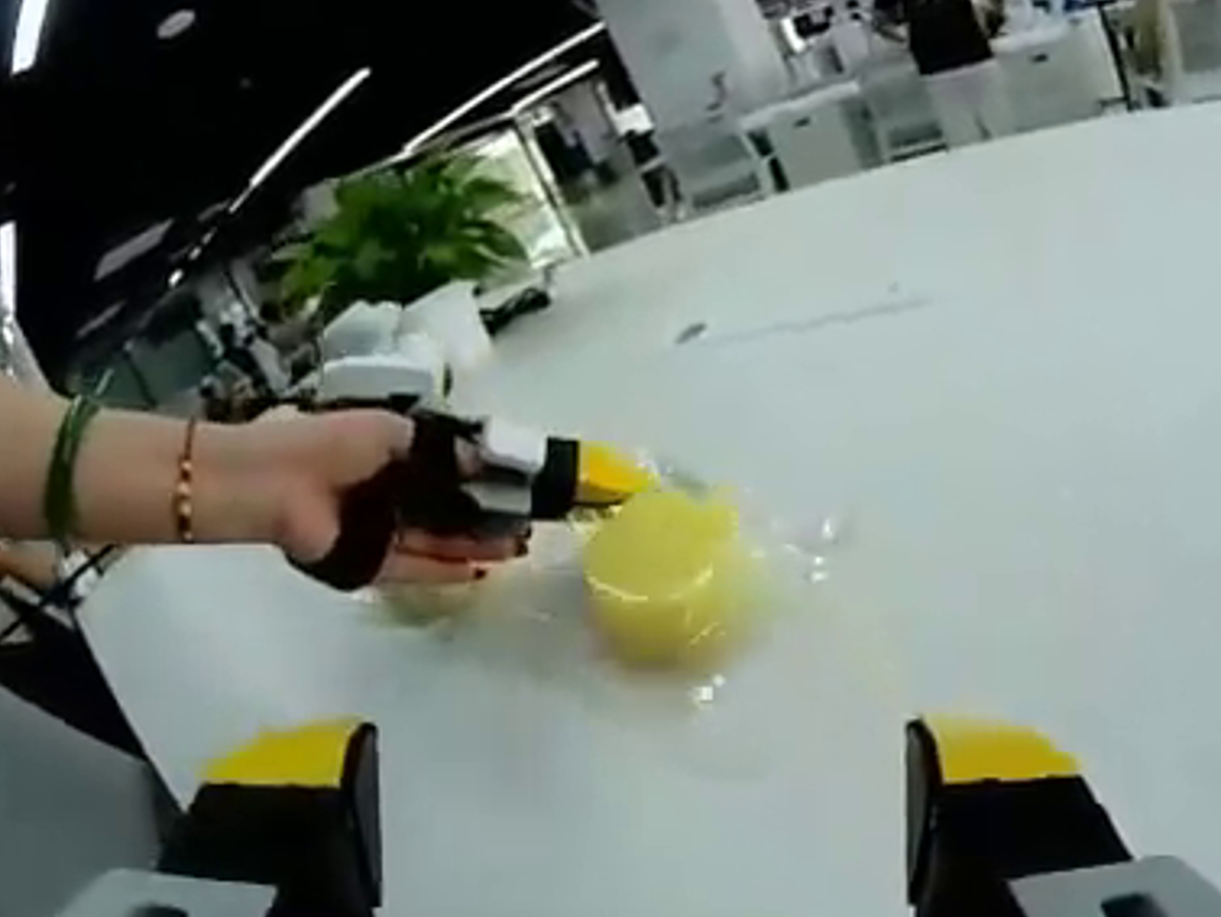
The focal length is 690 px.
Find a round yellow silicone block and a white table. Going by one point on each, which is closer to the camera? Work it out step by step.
Round yellow silicone block: at (662, 571), depth: about 29.5 cm
White table: at (1219, 409), depth: about 24.7 cm
Compare the depths: 24.7 < 29.5
Closer: white table
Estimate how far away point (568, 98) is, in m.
5.520
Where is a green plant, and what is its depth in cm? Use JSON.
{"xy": [393, 231], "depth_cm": 86.1}
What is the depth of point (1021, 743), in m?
0.086
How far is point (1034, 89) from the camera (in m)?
2.302
